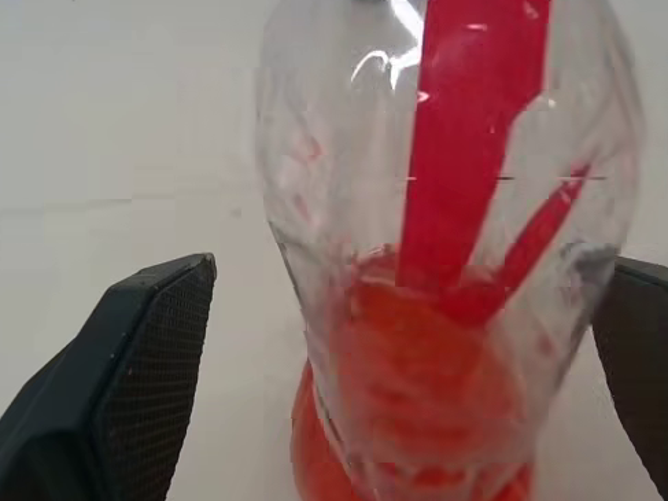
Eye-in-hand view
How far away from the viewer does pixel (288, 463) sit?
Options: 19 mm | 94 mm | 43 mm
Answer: 94 mm
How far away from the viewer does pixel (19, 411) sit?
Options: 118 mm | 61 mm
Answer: 61 mm
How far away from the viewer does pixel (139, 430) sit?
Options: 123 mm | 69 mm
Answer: 69 mm
